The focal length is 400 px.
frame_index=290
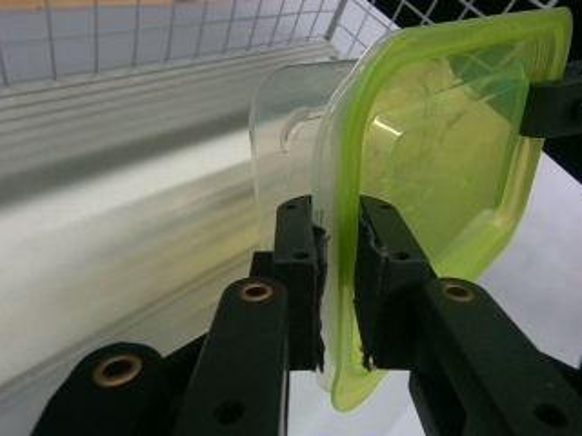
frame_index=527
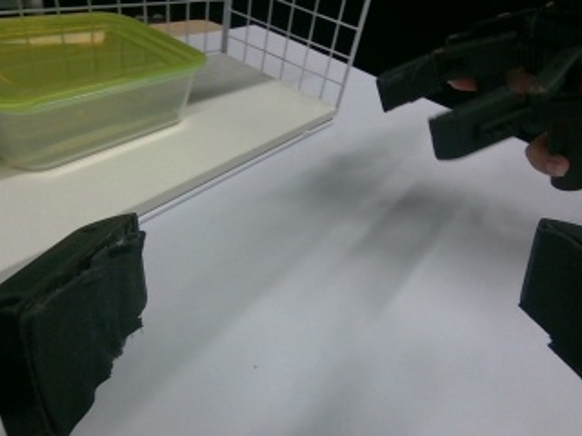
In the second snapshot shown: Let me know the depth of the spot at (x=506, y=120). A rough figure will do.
approx. 18 centimeters
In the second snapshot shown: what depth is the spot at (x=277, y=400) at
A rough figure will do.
approx. 17 centimeters
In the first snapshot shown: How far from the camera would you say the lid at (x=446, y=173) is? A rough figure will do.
approx. 18 centimeters
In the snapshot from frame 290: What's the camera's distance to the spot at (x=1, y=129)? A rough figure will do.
approx. 21 centimeters
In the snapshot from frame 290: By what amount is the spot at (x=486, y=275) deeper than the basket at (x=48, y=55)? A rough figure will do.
approx. 5 centimeters
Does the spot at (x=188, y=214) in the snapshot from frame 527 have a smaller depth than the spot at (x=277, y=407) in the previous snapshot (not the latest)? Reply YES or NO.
NO
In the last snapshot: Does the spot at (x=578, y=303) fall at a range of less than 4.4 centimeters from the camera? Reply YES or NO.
NO
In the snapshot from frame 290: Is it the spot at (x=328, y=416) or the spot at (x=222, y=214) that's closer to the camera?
the spot at (x=328, y=416)
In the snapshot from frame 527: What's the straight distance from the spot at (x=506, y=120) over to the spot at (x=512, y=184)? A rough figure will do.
approx. 23 centimeters
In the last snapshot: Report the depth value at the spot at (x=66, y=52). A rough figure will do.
approx. 30 centimeters
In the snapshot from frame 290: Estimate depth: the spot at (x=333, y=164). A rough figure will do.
approx. 9 centimeters
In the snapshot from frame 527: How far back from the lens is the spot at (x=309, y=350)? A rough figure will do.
approx. 19 centimeters
